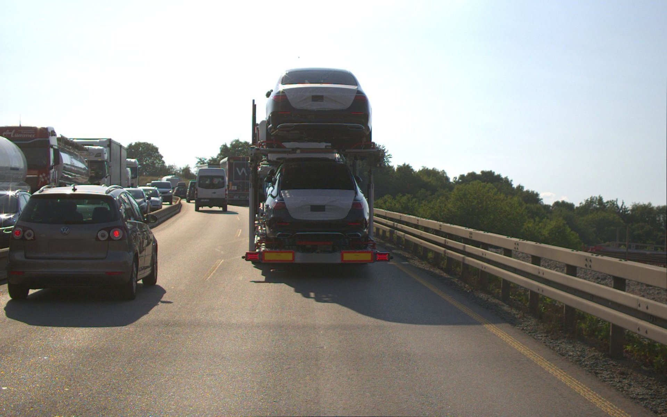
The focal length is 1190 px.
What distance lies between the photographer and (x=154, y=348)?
11.6m

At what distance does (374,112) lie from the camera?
66.4ft

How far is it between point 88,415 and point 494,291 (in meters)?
11.4

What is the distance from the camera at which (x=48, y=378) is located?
9700 mm

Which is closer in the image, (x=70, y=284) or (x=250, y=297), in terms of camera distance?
(x=70, y=284)

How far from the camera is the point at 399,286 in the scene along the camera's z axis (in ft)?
63.5

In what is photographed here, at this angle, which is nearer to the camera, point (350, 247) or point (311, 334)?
point (311, 334)

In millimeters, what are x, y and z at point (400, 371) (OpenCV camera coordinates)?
(598, 1438, 10316)

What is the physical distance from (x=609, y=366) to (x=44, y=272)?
300 inches

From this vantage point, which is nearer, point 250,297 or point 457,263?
point 250,297

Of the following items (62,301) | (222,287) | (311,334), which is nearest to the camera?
(311,334)

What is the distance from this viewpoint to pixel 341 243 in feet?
72.3

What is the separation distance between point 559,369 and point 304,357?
237cm

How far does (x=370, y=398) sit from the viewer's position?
8.99 m

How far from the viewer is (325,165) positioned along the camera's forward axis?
2264 centimetres

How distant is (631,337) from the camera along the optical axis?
11.6 m

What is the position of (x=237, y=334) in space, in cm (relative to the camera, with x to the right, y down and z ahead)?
(-101, 140, 1285)

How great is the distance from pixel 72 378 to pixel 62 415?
169cm

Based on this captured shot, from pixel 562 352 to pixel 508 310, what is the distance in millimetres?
4247

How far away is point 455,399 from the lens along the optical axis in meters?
9.00

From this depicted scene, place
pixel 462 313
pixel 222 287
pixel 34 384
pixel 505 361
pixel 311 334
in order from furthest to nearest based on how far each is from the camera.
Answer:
pixel 222 287
pixel 462 313
pixel 311 334
pixel 505 361
pixel 34 384

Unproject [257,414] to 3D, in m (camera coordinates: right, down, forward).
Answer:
(-0.51, 1.46, 8.32)

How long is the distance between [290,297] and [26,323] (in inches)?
182
